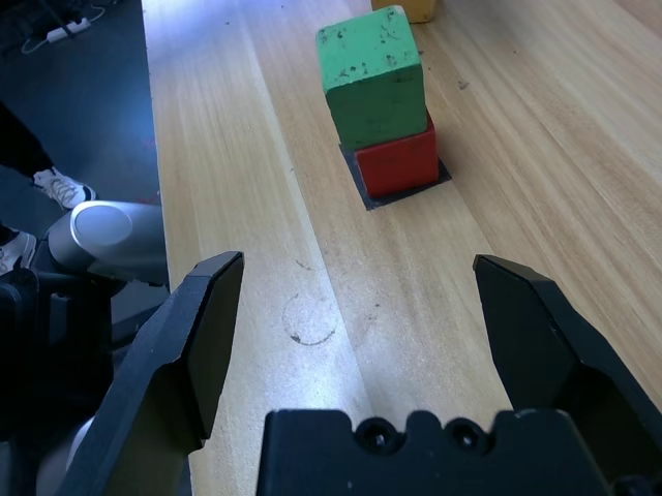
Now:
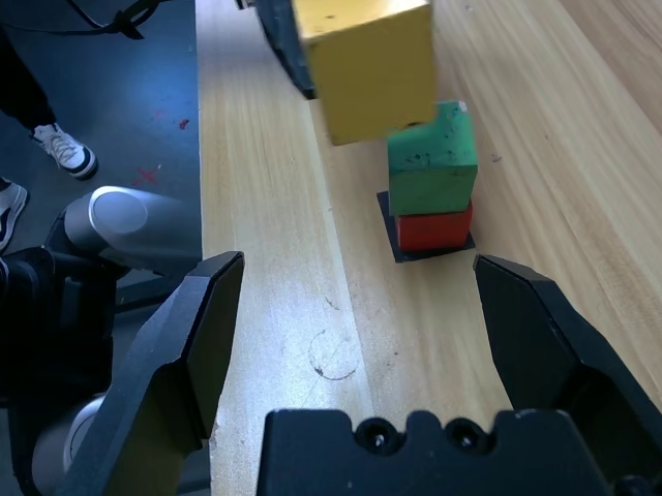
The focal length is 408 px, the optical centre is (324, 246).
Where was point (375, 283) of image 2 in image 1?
[347, 235]
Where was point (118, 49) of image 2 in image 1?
[105, 86]
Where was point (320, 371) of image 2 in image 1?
[296, 338]
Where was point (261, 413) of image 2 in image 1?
[238, 392]
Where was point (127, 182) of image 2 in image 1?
hidden
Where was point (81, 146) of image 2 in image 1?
[80, 185]
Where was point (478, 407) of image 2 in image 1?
[475, 346]
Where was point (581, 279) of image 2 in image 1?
[575, 190]
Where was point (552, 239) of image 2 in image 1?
[536, 154]
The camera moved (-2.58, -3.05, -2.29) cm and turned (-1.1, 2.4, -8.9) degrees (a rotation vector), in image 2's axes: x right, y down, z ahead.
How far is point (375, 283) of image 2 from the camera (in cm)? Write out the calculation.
Match in image 1: (347, 235)
Lens distortion: small
Without the rotation = (347, 235) rotated by (1.1, -2.4, 8.9) degrees = (332, 230)
Shift in y = 230 - 283 = -53 px
Pixels from centre = 230 - 246 = -16 px
Depth = (focal length × move down - pixels from centre × move ahead) / shift = (408 × (-3.05) - (-16) × (-2.29)) / (-53) = (-1244.4 - 36.64) / (-53) = -1281.04 / (-53) = 24.2 cm
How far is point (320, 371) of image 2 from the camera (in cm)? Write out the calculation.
Match in image 1: (296, 338)
Lens distortion: small
Without the rotation = (296, 338) rotated by (1.1, -2.4, 8.9) degrees = (266, 323)
Shift in x = 266 - 320 = -54 px
Pixels from centre = 266 - 324 = -58 px
Depth = (focal length × move right - pixels from centre × move ahead) / shift = (408 × (-2.58) - (-58) × (-2.29)) / (-54) = (-1052.64 - 132.82) / (-54) = -1185.46 / (-54) = 22.0 cm
